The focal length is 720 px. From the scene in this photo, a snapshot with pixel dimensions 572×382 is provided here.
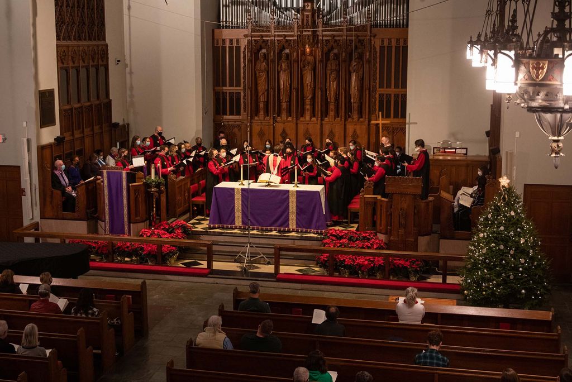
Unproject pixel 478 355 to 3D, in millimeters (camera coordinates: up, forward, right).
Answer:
(-1851, 8141, 2165)

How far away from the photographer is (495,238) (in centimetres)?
1081

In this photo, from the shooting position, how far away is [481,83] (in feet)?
60.0

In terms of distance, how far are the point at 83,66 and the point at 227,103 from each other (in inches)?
181

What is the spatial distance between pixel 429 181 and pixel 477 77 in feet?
11.3

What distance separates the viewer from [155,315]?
38.0ft

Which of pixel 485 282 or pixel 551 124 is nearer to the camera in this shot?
pixel 551 124

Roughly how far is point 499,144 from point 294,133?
6.76m

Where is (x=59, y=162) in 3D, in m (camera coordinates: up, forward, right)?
(0.61, 15.27, -4.78)

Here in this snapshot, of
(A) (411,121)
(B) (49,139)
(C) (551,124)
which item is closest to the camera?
(C) (551,124)

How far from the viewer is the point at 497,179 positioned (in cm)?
1473

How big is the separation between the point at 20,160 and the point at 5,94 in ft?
4.66

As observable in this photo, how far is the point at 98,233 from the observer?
15.5 meters

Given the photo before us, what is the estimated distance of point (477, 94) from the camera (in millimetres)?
18359

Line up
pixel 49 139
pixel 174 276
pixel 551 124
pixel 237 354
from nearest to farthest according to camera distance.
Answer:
pixel 551 124
pixel 237 354
pixel 174 276
pixel 49 139

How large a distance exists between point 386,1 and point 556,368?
1338 cm

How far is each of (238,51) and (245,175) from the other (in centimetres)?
500

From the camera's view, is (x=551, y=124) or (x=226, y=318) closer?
(x=551, y=124)

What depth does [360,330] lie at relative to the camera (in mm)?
9180

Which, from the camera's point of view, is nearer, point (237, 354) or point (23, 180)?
point (237, 354)

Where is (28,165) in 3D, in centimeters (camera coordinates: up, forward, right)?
(55, 1522, -542)

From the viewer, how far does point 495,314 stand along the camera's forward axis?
9.74 meters

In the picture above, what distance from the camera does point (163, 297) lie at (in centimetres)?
1234
